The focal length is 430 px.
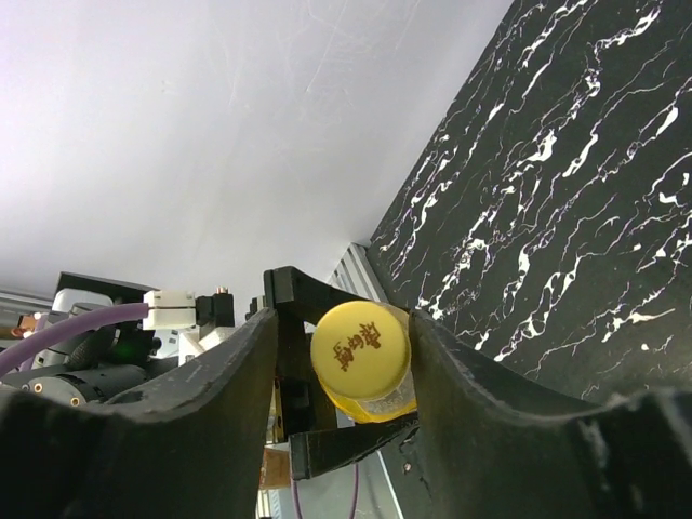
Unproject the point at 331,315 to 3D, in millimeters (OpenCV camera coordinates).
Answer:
(-6, 17, 138)

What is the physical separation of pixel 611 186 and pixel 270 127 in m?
0.50

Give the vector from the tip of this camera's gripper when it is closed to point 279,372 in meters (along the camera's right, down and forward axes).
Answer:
(-0.036, 0.038, 0.075)

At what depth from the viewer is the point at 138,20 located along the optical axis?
569 mm

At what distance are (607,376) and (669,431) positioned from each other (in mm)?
410

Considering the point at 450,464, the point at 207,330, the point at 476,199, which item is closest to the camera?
the point at 450,464

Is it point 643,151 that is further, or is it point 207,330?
point 643,151

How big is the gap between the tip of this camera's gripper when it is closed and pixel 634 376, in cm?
32.9

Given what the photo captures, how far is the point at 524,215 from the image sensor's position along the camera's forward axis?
19.85 inches

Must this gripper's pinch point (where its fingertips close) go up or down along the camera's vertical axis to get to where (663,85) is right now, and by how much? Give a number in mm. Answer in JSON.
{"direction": "up", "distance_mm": 190}

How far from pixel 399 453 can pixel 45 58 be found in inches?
28.39

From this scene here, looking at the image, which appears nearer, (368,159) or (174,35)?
(174,35)

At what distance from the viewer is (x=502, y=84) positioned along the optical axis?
1.962 ft

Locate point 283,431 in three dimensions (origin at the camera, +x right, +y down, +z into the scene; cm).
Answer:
(-3.6, 9.0, 22.6)

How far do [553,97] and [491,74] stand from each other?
14.3cm

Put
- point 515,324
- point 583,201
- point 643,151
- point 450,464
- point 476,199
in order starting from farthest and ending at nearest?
point 476,199
point 515,324
point 583,201
point 643,151
point 450,464

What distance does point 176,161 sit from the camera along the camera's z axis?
689 mm

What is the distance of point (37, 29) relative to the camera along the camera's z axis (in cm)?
55.0

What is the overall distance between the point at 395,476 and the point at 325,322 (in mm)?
515

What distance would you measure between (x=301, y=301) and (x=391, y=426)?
3.65 inches

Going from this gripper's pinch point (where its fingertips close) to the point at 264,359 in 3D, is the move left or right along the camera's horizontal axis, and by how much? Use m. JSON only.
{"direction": "left", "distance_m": 0.022}

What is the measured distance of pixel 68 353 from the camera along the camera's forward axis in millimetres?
262

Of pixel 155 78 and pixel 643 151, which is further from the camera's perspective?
pixel 155 78

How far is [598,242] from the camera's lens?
1.366 ft

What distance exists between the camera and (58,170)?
653 millimetres

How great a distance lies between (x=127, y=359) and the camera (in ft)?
0.89

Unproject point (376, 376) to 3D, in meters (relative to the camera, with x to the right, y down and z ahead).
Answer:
(0.008, 0.034, 0.129)
